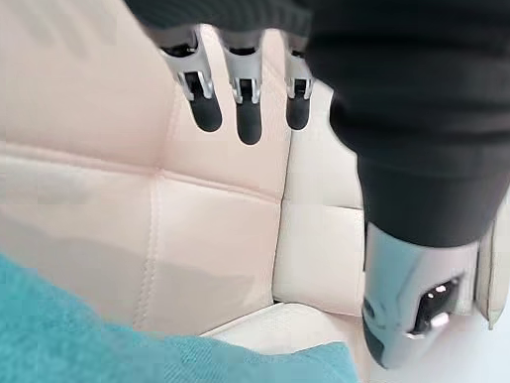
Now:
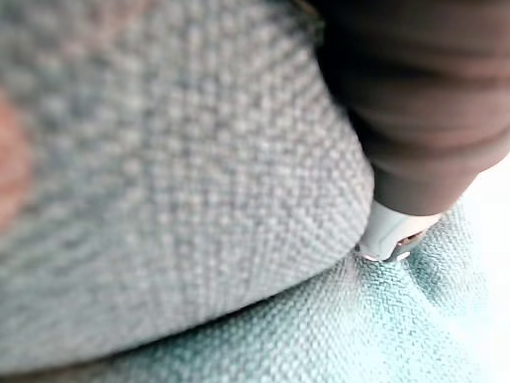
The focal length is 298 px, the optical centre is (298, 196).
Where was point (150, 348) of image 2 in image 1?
out of view
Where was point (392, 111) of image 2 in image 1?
moved
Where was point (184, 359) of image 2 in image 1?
out of view
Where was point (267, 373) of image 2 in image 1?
out of view
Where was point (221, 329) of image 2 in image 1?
out of view
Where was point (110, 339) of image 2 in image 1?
out of view
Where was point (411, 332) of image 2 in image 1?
out of view
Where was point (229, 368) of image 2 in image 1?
out of view
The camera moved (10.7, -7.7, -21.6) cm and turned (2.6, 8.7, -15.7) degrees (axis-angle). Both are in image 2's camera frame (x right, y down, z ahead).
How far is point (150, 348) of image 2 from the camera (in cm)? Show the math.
In image 1: out of view, so can't triangulate
Estimated depth ≈ 6.7 cm
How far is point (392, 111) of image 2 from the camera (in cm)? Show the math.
In image 1: it moved, so can't triangulate
Estimated depth ≈ 6.2 cm
